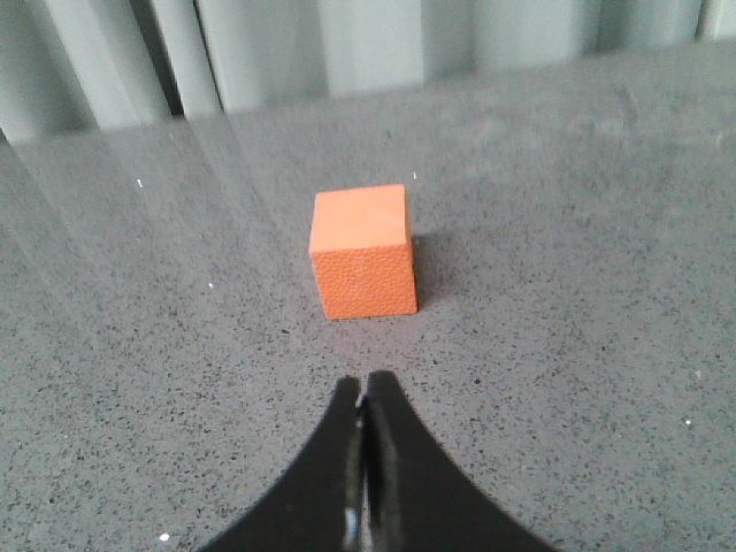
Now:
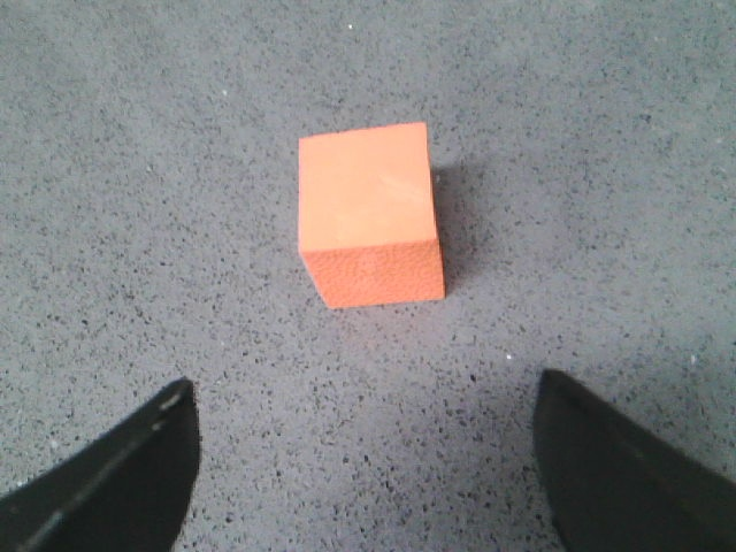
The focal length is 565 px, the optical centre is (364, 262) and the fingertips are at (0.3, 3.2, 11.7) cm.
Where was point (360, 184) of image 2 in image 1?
[356, 215]
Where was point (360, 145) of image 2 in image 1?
[358, 196]
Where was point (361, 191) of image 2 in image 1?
[357, 219]
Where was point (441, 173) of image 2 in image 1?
[419, 238]
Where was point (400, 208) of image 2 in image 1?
[383, 227]
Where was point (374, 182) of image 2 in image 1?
[366, 214]
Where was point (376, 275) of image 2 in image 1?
[364, 280]
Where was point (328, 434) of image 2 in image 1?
[319, 399]
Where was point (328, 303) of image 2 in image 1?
[327, 313]
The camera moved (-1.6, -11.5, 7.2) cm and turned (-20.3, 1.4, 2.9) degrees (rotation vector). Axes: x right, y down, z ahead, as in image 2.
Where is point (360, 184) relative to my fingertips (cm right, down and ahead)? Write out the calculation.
Match in image 1: (356, 215)
Lens distortion: small
Without the rotation = (356, 215) rotated by (20.3, -1.4, -2.9) degrees = (332, -1)
Disparity in y = -1 - 184 = -185 px
Pixels from centre = -1 - 262 = -263 px
Depth = (focal length · move down - pixels from centre · move ahead) / disparity = (565 · (-11.5) - (-263) · 7.2) / (-185) = (-6497.5 - (-1893.6)) / (-185) = -4603.9 / (-185) = 24.9 cm
Right of the camera = (x - centre x) · depth / focal length = (360 - 364) · 24.9 / 565 = -0.2 cm
Down from the camera = (y - centre y) · depth / focal length = (184 - 262) · 24.9 / 565 = -3.4 cm
From the fingertips = (right, down, depth) - fingertips = (-0.2, -3.4, 24.9) - (0.3, 3.2, 11.7) = (-0.5, -6.6, 13.2) cm
Between the fingers? no
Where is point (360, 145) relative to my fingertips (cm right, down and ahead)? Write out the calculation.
Match in image 1: (358, 196)
Lens distortion: small
Without the rotation = (358, 196) rotated by (20.3, -1.4, -2.9) degrees = (333, -25)
Disparity in y = -25 - 145 = -170 px
Pixels from centre = -25 - 262 = -287 px
Depth = (focal length · move down - pixels from centre · move ahead) / disparity = (565 · (-11.5) - (-287) · 7.2) / (-170) = (-6497.5 - (-2066.4)) / (-170) = -4431.1 / (-170) = 26.1 cm
Right of the camera = (x - centre x) · depth / focal length = (360 - 364) · 26.1 / 565 = -0.2 cm
Down from the camera = (y - centre y) · depth / focal length = (145 - 262) · 26.1 / 565 = -5.4 cm
From the fingertips = (right, down, depth) - fingertips = (-0.2, -5.4, 26.1) - (0.3, 3.2, 11.7) = (-0.5, -8.6, 14.4) cm
Between the fingers? no
